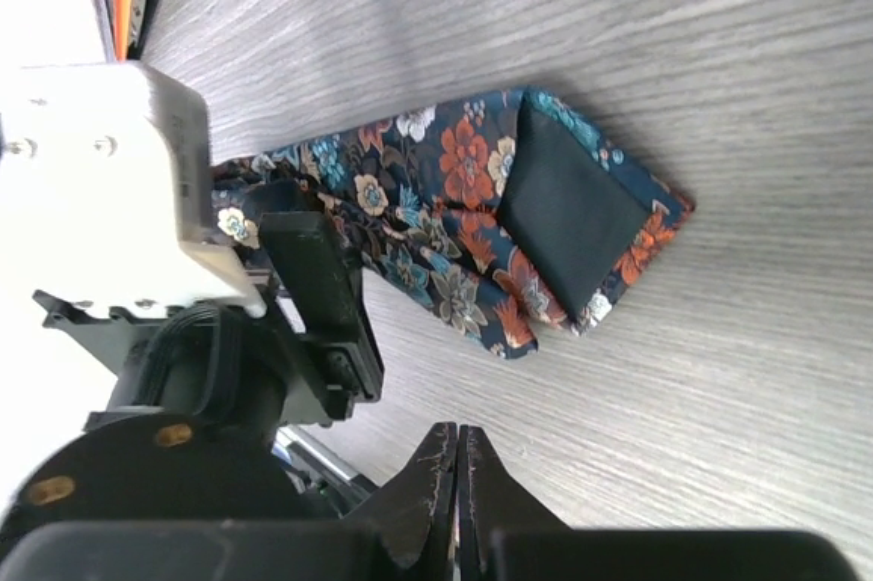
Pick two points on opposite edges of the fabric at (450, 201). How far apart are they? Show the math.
True span ~ 9.2 cm
Opposite edges: (425, 109), (491, 350)
Apparent span = sqrt((491 - 425)**2 + (350 - 109)**2) = 250 px
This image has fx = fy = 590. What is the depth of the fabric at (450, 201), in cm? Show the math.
Depth = focal length * true span / apparent span = 590 * 9.2 / 250 = 21.7 cm
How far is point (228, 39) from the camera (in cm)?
32.2
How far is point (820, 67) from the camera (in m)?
0.119
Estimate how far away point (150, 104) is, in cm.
14.1
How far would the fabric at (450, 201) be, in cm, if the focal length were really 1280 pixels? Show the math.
Depth = focal length * true span / apparent span = 1280 * 9.2 / 250 = 47.1 cm
